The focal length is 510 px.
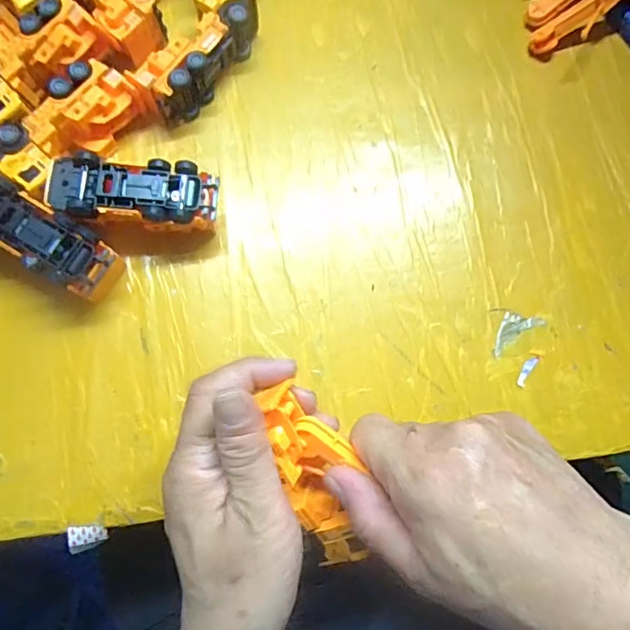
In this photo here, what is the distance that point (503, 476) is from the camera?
0.210m

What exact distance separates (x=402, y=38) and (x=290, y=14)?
0.089m

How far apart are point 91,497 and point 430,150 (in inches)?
12.99

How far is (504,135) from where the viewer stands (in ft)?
1.249

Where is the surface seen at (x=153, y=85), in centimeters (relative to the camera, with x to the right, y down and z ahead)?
(-10.9, -15.4, 33.5)

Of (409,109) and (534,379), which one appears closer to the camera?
(534,379)

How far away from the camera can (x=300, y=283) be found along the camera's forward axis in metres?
0.350

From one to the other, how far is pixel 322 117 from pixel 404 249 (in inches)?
4.62

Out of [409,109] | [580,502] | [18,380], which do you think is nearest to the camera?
[580,502]

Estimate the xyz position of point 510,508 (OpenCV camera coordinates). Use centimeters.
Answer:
(7.8, 7.7, 20.5)

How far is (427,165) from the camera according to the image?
370mm

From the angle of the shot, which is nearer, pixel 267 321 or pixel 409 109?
pixel 267 321

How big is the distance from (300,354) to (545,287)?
177mm

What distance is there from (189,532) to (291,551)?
0.046 meters

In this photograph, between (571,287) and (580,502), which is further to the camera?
(571,287)

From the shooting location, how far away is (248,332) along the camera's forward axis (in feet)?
1.120

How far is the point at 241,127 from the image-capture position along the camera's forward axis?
37.1 cm

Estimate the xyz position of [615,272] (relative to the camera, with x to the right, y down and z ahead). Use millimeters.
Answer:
(211, -30, 363)

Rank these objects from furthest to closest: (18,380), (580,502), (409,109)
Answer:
(409,109) > (18,380) > (580,502)

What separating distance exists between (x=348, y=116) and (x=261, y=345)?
183mm

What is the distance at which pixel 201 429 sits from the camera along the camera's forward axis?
23.6 centimetres

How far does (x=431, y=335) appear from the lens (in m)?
0.347

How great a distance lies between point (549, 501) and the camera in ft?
0.688
